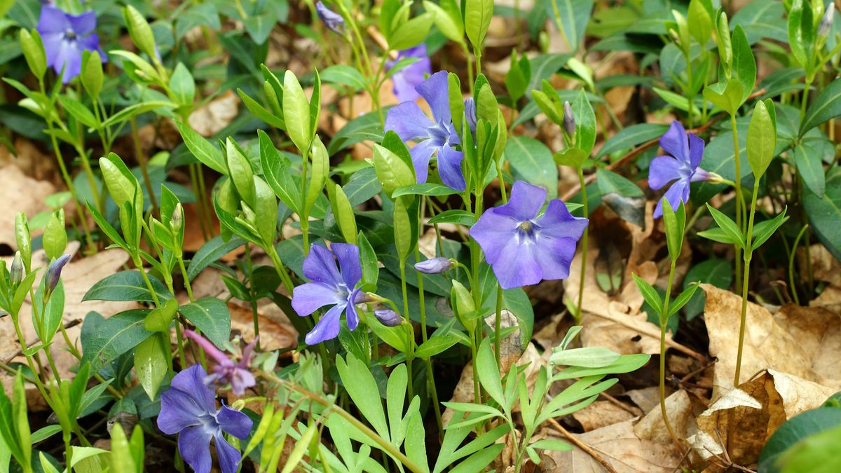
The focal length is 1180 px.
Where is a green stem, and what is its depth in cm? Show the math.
Location: (745, 282)
Edges: (735, 386), (757, 179)
Size in the image = √((757 − 735)² + (386 − 179)²) = 208 px
True size ≈ 8.7 cm
Depth = focal length × true size / size in the image = 1180 × 8.7 / 208 = 49.4 cm
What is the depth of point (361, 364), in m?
0.478
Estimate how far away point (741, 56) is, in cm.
50.4
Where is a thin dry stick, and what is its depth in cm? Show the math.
Location: (649, 334)
Edges: (588, 309), (706, 359)
Size in the image = √((706 − 588)² + (359 − 309)²) = 128 px
True size ≈ 6.5 cm
Depth = focal length × true size / size in the image = 1180 × 6.5 / 128 = 59.9 cm
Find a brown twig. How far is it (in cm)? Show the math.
Location: (645, 147)
Edges: (561, 197), (764, 90)
Size in the image = √((764 − 561)² + (197 − 90)²) = 229 px
True size ≈ 12.7 cm
Depth = focal length × true size / size in the image = 1180 × 12.7 / 229 = 65.4 cm
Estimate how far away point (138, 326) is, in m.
0.512
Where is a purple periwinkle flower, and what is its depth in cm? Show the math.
Location: (430, 132)
Edges: (417, 86), (447, 186)
Size in the image = √((447 − 417)² + (186 − 86)²) = 104 px
True size ≈ 4.4 cm
Depth = focal length × true size / size in the image = 1180 × 4.4 / 104 = 49.9 cm
